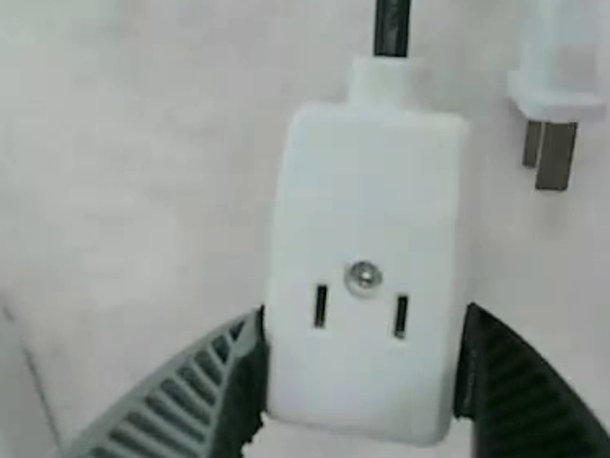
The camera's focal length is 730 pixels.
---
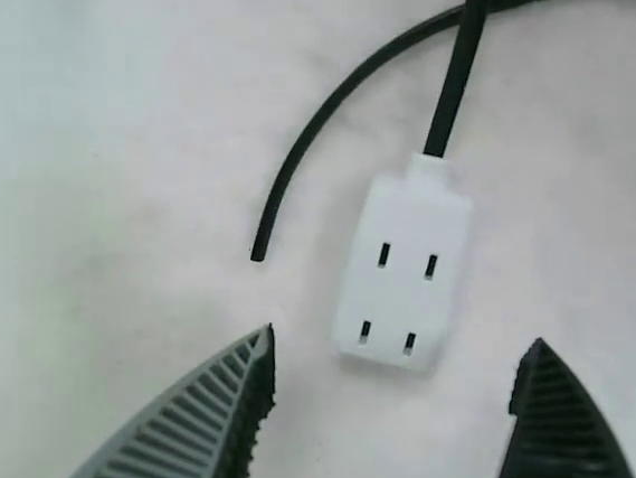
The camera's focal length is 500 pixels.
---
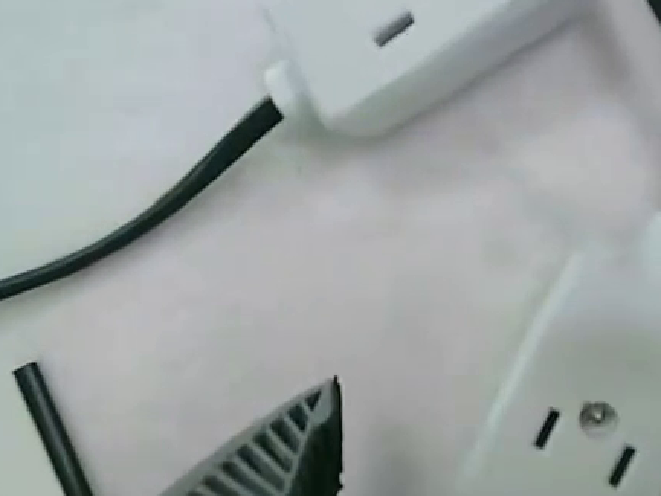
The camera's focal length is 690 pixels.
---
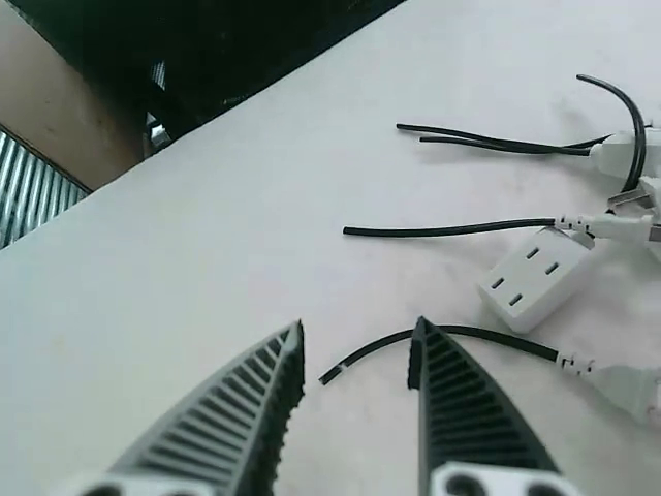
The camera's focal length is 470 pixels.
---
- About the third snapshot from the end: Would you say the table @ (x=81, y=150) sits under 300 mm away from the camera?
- yes
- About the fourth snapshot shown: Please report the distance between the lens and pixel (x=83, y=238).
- It's about 429 mm away.
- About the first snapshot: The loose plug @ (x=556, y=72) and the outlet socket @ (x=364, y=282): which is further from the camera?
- The loose plug is the farther one.
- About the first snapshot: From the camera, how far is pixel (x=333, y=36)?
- Roughly 151 mm from the viewpoint.
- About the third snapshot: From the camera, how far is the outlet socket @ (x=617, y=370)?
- It's 100 mm away.
